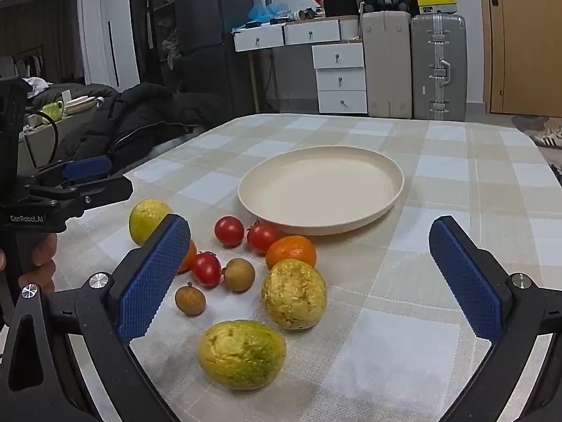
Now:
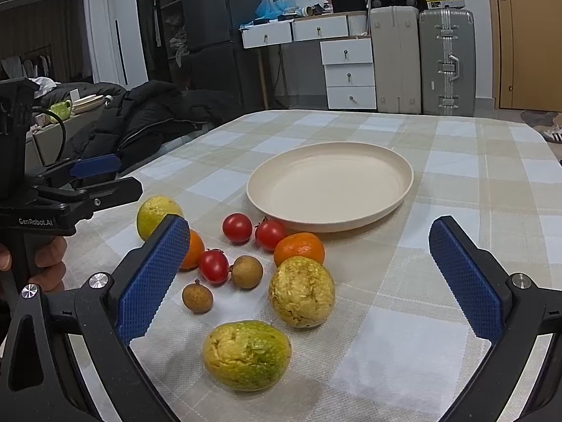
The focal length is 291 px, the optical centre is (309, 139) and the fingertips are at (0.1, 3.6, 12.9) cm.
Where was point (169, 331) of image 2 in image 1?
[162, 335]
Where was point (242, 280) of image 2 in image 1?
[235, 283]
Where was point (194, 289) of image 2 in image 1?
[187, 291]
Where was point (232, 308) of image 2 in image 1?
[225, 310]
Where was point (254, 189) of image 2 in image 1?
[246, 192]
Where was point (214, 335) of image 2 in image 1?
[211, 332]
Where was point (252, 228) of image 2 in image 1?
[244, 231]
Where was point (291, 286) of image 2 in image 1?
[283, 288]
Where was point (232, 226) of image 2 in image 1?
[224, 229]
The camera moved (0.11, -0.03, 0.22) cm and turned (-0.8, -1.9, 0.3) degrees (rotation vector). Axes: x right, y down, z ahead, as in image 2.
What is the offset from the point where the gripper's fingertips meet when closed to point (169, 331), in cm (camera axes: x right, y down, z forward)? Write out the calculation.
Same point in image 1: (162, 335)
Lens distortion: too large to triangulate
Estimated depth: about 16.9 cm
Right of the camera: about -10.9 cm
Down from the camera: about 14.9 cm
From the fingertips = (right, down, depth) - fingertips = (-10.9, 14.9, 16.9) - (0.1, 3.6, 12.9) = (-11.0, 11.3, 4.0) cm
If I closed now, would that point be between the fingertips? no
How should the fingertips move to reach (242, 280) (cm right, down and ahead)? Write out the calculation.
Same point in image 1: (235, 283)
Lens distortion: too large to triangulate
Estimated depth: about 20.9 cm
Right of the camera: about -5.4 cm
Down from the camera: about 11.3 cm
From the fingertips = (right, down, depth) - fingertips = (-5.4, 11.3, 20.9) - (0.1, 3.6, 12.9) = (-5.5, 7.7, 8.0) cm
If I closed now, would that point be between the fingertips? no
